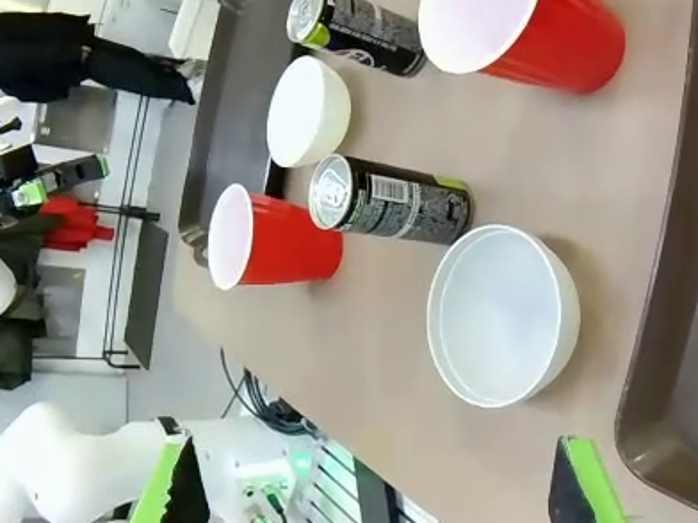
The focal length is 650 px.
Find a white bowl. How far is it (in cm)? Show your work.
Position in the image: (504, 310)
Endpoints: (503, 226), (503, 406)
Apparent span = 406 − 226 = 180 px
True span ≈ 11.3 cm
Depth = focal length × true span ÷ apparent span = 650 × 11.3 ÷ 180 = 40.8 cm
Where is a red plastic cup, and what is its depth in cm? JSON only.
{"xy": [508, 11], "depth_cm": 32.1}
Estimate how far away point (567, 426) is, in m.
0.393
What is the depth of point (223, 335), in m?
0.837
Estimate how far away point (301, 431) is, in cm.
90.7
